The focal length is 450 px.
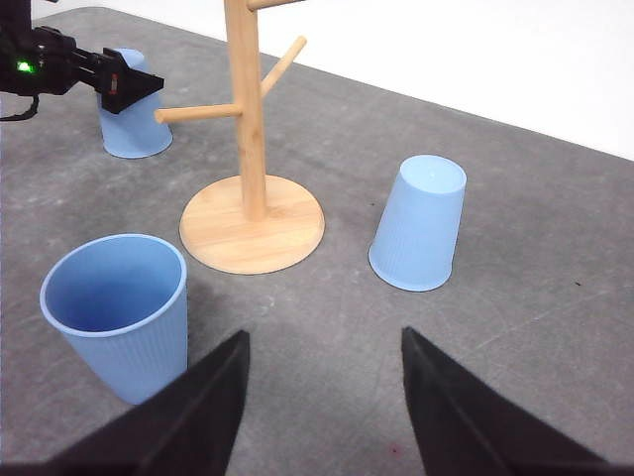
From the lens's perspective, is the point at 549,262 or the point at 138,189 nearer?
the point at 549,262

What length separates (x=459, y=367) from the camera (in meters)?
0.102

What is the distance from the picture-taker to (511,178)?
1.880ft

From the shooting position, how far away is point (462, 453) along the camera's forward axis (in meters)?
0.082

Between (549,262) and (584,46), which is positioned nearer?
(549,262)

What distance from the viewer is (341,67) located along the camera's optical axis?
0.770 meters

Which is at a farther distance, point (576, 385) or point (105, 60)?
point (105, 60)

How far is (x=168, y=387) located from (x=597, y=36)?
0.669 m

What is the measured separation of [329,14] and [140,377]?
637mm

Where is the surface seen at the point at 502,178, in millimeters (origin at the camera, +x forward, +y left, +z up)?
(572, -225, 75)

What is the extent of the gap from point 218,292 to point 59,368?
13.5 centimetres

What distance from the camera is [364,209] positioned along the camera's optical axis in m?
0.512

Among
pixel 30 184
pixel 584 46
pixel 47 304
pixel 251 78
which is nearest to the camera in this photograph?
pixel 47 304

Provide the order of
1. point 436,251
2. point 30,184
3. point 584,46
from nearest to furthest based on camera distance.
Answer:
point 436,251 → point 30,184 → point 584,46

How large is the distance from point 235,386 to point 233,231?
356 millimetres

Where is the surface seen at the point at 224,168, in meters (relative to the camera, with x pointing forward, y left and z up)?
(0.555, 0.125, 0.085)

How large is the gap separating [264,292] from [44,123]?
0.424 m

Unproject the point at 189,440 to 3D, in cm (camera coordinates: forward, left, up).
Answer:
(8.0, 2.4, -3.6)

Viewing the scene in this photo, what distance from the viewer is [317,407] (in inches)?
13.30

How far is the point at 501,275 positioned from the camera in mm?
448

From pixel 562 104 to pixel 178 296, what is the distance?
0.594m

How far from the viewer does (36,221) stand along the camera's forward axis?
465mm

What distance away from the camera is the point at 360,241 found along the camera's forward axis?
472 millimetres
